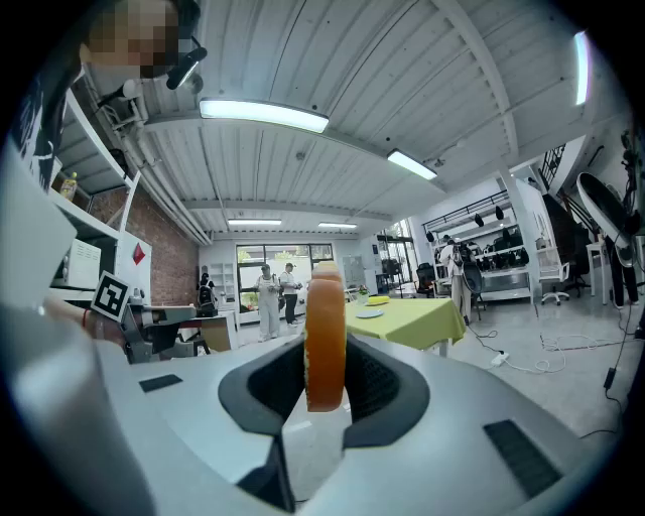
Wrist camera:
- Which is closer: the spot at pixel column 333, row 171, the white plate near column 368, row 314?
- Pretty sure it's the white plate near column 368, row 314.
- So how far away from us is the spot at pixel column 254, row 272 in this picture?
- Approximately 466 cm.
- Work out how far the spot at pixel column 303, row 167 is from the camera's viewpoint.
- It's roughly 230 cm from the lens.
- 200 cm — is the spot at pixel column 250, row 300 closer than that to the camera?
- no
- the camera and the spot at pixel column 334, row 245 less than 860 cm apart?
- yes
